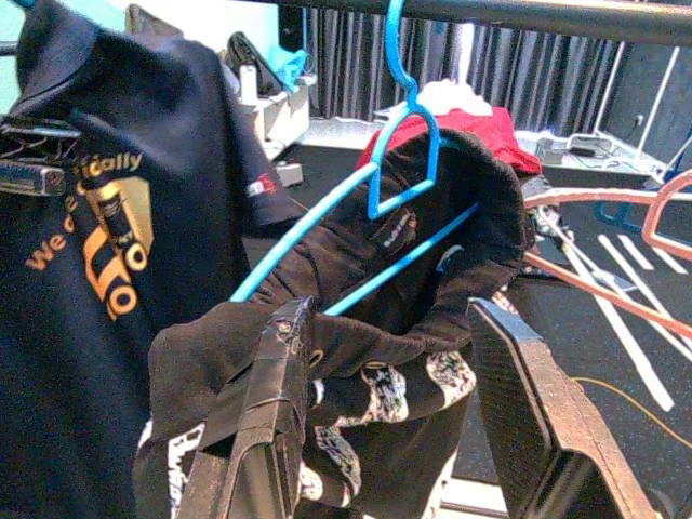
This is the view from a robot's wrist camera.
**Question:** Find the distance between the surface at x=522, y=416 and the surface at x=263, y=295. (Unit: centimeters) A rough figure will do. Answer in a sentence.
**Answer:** The 3D distance between the surface at x=522, y=416 and the surface at x=263, y=295 comes to 20 cm.

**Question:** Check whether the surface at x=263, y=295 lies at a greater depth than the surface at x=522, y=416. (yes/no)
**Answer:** Yes.

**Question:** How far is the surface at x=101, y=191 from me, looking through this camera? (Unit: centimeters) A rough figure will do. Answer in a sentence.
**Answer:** Relative to the camera, the surface at x=101, y=191 sits at a depth of 37 cm.

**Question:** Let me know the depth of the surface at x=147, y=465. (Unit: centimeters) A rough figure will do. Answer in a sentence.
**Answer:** The distance from the camera to the surface at x=147, y=465 is 18 cm.

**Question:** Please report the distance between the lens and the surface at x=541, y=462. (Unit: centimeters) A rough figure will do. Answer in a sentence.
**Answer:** Measured from the camera, the surface at x=541, y=462 is 7 cm away.

